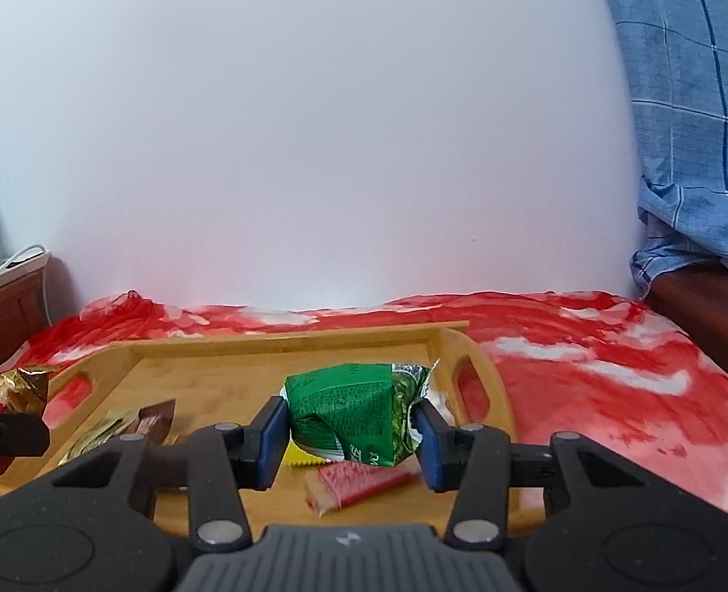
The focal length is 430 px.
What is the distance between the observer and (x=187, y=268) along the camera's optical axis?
0.636m

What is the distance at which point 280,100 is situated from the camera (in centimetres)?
54.9

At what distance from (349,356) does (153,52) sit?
1.731 ft

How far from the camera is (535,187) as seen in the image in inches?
22.19

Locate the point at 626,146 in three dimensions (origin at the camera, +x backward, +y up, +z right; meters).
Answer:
(-0.530, 0.216, 0.383)

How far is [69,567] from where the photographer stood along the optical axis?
4.0 cm

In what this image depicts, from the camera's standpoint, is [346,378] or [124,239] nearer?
[346,378]

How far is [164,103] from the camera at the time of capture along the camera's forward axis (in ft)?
1.818

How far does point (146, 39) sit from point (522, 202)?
603 mm

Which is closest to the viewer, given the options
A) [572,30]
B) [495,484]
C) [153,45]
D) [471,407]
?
[495,484]

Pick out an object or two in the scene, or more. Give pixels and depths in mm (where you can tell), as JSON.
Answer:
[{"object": "blue checked cloth", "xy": [720, 119]}, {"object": "red-and-white striped stick wrapper", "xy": [355, 484], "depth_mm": 230}, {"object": "crumpled green foil snack packet", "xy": [349, 413], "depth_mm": 132}]

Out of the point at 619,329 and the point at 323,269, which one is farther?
the point at 323,269

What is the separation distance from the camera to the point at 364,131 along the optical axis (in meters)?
0.557

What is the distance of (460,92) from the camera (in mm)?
530

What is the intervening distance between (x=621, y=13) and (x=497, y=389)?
1.757ft

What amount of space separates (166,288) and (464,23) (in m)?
0.592

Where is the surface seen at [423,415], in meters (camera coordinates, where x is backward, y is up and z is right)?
(-0.122, -0.034, 0.017)

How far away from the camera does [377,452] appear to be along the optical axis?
131mm
